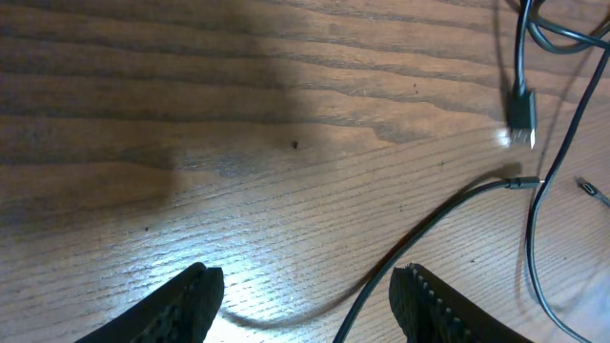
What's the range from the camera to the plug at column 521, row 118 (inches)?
8.2 in.
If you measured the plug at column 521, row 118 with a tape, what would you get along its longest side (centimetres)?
Maybe 3.6 cm.
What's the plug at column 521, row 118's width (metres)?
Around 0.020 m across.
